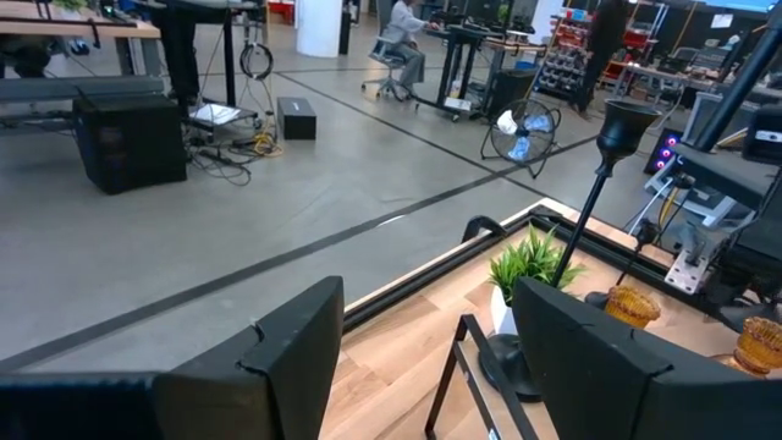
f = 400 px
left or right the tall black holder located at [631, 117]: right
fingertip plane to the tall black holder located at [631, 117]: 32.1cm
